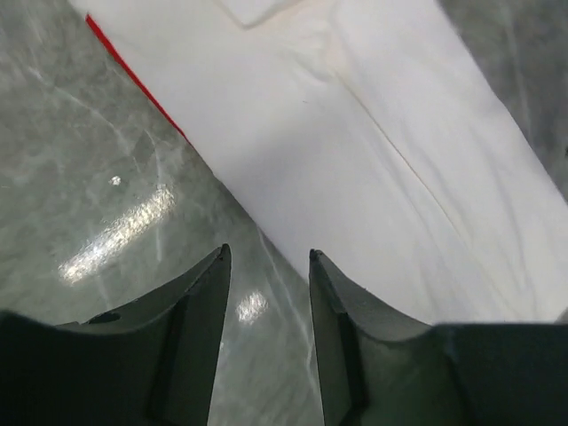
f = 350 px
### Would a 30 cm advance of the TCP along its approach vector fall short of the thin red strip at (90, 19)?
No.

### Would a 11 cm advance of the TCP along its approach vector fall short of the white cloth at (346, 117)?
Yes.

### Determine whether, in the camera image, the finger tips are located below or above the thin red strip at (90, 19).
Below.

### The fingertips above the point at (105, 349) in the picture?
Yes.

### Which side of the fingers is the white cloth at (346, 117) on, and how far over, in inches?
2 in right.

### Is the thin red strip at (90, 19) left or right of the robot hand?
Left.

